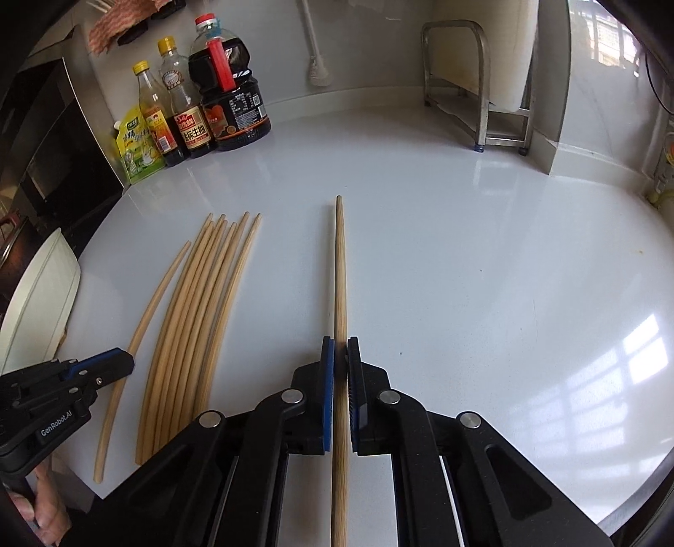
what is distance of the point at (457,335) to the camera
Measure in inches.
Somewhere near 5.2 inches.
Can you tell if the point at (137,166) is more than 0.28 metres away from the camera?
yes
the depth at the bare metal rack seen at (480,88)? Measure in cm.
Roughly 18.3 centimetres.
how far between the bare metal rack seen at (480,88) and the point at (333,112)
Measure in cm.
I get 28.5 centimetres.
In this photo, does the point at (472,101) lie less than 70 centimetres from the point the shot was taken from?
yes
